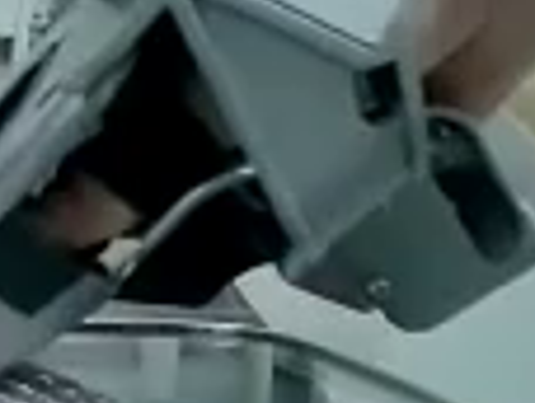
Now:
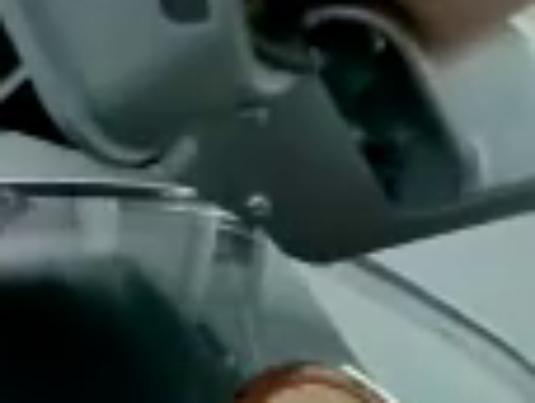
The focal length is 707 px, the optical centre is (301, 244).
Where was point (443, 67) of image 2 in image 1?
moved
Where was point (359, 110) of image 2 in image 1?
moved
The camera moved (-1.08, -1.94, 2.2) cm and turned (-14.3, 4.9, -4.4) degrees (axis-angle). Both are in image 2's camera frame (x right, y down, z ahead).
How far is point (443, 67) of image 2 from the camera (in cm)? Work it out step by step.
Same point in image 1: it moved, so can't triangulate
Depth by eye ~ 13.7 cm
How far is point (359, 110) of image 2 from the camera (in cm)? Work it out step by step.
Same point in image 1: it moved, so can't triangulate
Depth by eye ~ 13.6 cm
